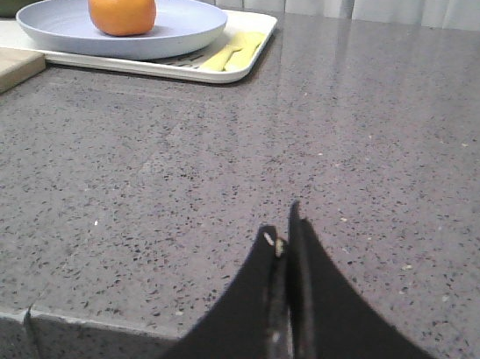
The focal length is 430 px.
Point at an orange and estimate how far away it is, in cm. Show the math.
Location: (121, 6)
Opposite edges: (89, 7), (155, 7)
Size in pixels = 155 − 89 = 66 px
True size ≈ 7.0 cm
Distance = focal length × true size / size in pixels = 430 × 7.0 / 66 = 45.6 cm
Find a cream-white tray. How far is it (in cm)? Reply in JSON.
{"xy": [182, 67], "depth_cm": 41.1}
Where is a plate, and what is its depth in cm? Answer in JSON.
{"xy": [188, 24], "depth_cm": 58.0}
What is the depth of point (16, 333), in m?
0.18
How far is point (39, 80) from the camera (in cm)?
40.0
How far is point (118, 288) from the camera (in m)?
0.20
